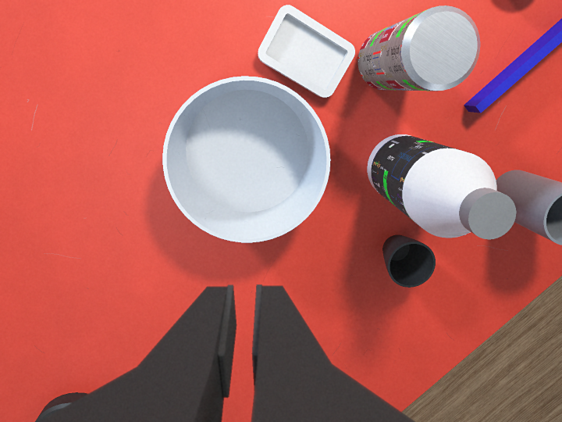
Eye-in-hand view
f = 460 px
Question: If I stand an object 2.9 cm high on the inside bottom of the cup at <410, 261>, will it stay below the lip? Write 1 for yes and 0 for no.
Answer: 1

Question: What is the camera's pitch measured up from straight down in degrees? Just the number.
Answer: 15

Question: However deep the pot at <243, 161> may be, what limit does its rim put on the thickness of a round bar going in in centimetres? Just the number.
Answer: 13.0

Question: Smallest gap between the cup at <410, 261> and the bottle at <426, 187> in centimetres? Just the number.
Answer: 3.0

